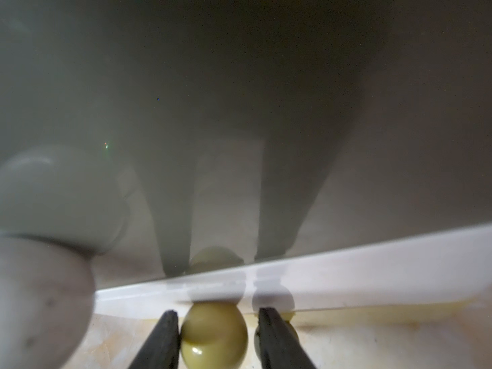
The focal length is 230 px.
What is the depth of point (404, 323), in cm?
14.2
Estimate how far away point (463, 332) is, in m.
0.127
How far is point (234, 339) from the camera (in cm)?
8.6
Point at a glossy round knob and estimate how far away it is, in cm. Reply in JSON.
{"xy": [213, 343], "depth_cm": 8.5}
